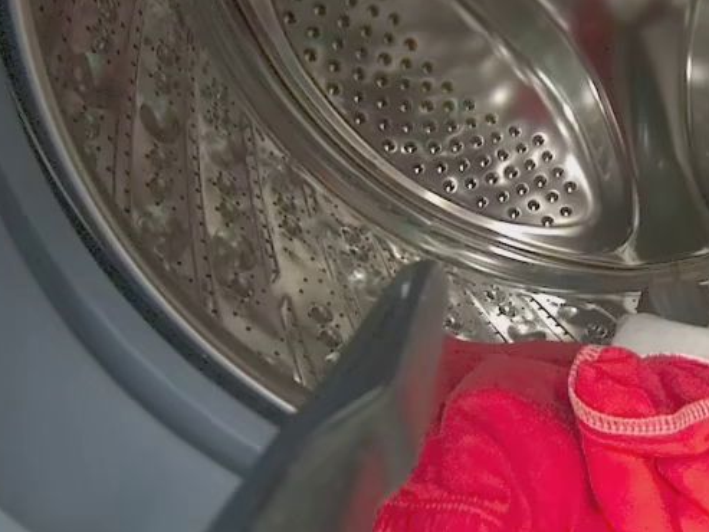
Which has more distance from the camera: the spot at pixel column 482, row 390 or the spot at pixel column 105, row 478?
The spot at pixel column 482, row 390 is the farther one.
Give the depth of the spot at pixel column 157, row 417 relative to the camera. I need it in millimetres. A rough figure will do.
The camera is 243 mm from the spot at pixel column 157, row 417.
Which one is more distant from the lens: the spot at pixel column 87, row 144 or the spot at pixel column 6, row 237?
The spot at pixel column 87, row 144.
